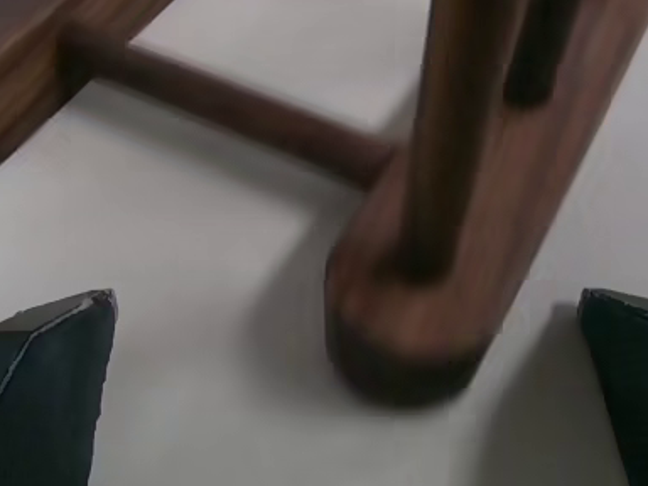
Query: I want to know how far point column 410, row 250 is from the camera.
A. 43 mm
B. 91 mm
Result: B
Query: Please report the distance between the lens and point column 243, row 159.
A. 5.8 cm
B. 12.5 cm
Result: B
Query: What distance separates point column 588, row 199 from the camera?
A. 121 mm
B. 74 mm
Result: A
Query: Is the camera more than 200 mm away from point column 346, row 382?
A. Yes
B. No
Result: B
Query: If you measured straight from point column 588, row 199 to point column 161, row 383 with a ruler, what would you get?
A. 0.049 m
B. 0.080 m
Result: B
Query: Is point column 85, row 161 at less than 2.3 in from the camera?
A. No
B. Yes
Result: A
